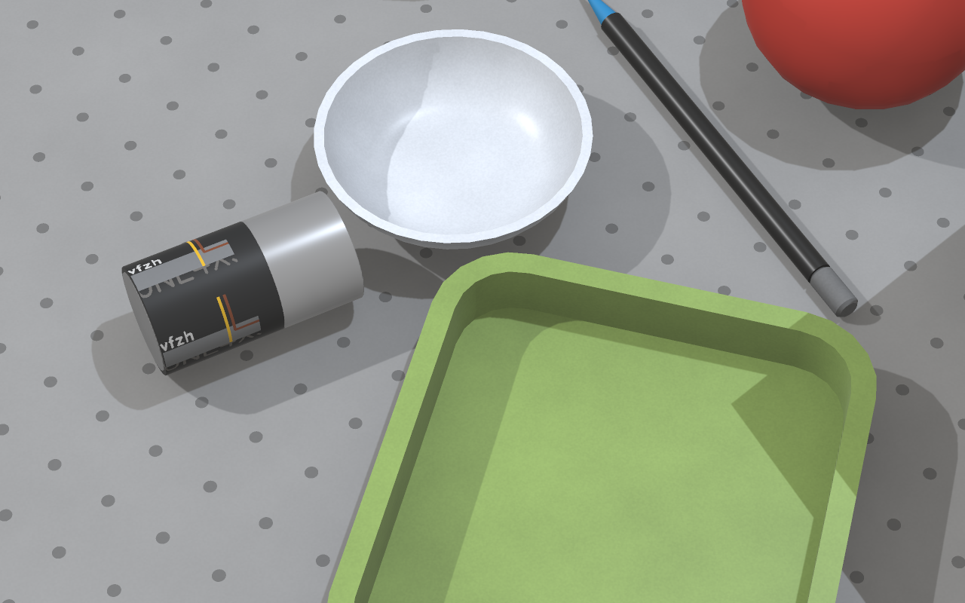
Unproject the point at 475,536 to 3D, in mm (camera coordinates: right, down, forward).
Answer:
(-2, 63, 584)

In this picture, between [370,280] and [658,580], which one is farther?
[370,280]

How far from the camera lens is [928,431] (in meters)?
0.61

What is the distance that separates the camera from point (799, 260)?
634 millimetres

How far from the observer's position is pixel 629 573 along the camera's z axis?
577mm

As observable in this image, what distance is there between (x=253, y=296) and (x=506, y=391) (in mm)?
76

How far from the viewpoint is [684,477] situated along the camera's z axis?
1.950 feet

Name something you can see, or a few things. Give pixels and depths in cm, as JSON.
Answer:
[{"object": "battery", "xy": [243, 282], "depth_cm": 60.1}]

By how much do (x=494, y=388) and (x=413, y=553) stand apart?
2.25 inches

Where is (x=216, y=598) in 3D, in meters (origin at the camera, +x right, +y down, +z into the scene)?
(-0.071, 0.079, 0.577)

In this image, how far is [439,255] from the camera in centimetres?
64.4

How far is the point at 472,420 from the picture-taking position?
60.6cm

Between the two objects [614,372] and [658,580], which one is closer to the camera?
[658,580]

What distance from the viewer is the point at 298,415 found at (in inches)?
24.05

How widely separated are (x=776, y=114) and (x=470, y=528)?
0.18 meters

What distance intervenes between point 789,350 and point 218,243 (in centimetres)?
16.3

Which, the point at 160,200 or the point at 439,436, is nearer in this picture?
the point at 439,436

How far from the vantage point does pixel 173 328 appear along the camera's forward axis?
23.48 inches
